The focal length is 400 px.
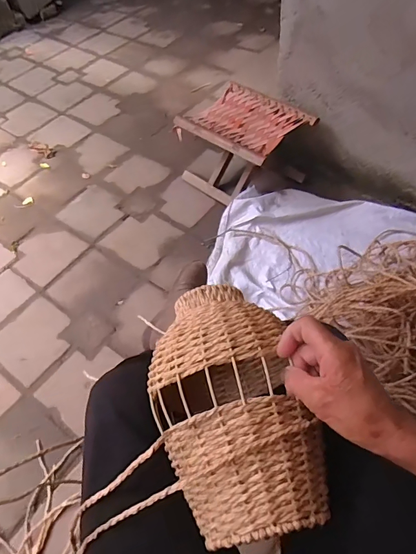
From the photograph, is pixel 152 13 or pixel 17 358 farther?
pixel 152 13

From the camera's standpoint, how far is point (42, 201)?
135.3 centimetres

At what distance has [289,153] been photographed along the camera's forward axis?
4.287 feet

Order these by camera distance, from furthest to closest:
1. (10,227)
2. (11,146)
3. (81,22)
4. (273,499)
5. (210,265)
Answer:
(81,22) > (11,146) > (10,227) > (210,265) > (273,499)

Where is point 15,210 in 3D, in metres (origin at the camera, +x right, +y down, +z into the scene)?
(-0.633, -0.218, 1.334)

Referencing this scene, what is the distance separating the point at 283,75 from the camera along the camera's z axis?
3.876 ft

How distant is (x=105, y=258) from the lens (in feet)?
3.898

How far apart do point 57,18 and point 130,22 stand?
0.460m

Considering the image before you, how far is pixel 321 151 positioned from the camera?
1.281 m

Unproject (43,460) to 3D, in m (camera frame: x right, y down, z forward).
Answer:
(-0.337, 0.376, 0.831)

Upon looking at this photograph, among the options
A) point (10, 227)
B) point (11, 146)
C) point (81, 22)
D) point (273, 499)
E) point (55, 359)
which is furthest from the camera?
point (81, 22)

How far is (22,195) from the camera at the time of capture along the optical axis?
1376 mm

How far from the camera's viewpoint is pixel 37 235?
1.260 metres

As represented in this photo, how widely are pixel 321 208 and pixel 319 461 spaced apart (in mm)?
995

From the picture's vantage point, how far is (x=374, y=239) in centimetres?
118.6

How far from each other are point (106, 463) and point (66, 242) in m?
0.939

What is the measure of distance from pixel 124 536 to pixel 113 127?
1503 millimetres

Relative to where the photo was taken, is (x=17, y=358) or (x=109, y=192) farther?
(x=109, y=192)

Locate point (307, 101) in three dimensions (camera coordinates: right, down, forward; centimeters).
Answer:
(29.4, -51.8, 119.1)

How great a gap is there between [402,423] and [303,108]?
1.096 m

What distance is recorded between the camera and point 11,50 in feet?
6.902

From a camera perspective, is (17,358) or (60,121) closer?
(17,358)

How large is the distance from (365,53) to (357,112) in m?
0.161
